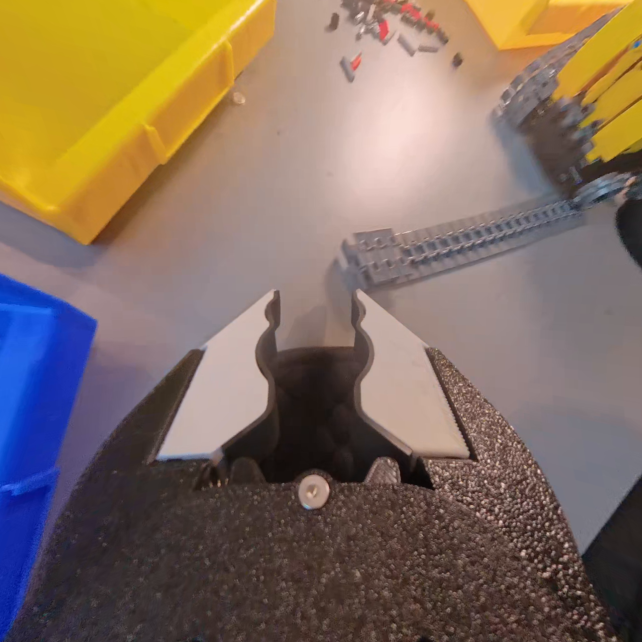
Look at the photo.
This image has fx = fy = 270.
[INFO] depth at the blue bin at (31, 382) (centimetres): 10
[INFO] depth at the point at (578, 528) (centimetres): 18
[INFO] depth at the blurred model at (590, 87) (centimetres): 22
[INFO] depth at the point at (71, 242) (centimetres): 16
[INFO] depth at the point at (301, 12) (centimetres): 25
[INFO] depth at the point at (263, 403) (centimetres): 7
